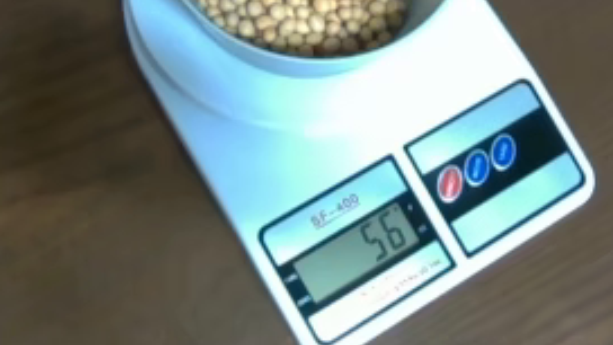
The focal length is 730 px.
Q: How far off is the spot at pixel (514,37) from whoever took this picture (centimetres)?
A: around 36 centimetres
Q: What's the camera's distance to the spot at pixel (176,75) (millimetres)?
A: around 300 millimetres
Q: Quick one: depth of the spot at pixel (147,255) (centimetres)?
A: around 31 centimetres
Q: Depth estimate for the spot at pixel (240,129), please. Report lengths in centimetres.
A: around 31 centimetres
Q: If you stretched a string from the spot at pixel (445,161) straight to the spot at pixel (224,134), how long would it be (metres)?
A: around 0.10 metres
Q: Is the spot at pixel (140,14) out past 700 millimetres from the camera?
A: no
